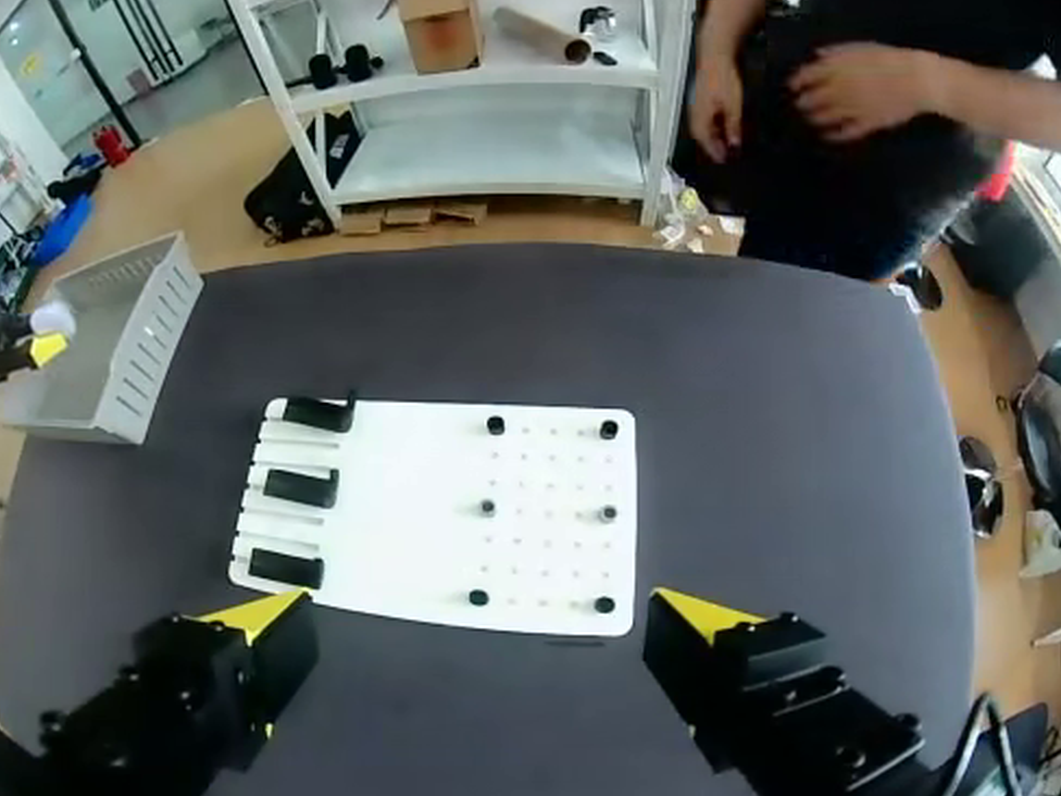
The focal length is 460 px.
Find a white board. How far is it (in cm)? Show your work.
Position in the image: (446, 520)
Edge pixels: (429, 623), (440, 403)
Span in pixels = sqrt((440 - 429)^2 + (623 - 403)^2) = 220 px
Real span ≈ 15.9 cm
Distance = focal length * real span / span in pixels = 460 * 15.9 / 220 = 33.2 cm
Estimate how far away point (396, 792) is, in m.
0.241
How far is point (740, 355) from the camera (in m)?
0.344
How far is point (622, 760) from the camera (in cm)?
23.9
